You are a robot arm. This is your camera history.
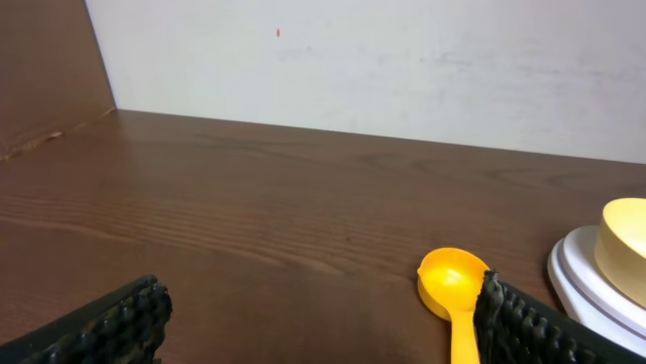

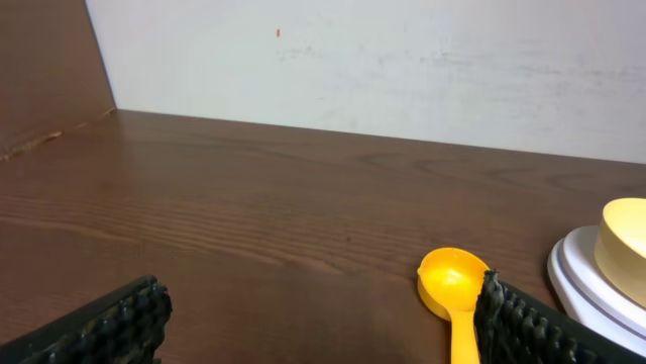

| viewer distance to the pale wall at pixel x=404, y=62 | 21 inches |
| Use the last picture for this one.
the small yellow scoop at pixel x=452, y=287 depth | 12 inches |
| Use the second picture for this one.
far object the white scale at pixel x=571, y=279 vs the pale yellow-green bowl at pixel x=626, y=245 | the white scale |
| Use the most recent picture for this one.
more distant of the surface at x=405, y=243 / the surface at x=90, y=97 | the surface at x=90, y=97 |
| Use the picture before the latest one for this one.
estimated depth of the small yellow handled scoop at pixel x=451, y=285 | 12 inches |
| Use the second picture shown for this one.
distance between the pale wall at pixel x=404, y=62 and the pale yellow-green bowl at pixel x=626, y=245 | 16 inches |
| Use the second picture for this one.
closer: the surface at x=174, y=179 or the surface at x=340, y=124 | the surface at x=174, y=179 |
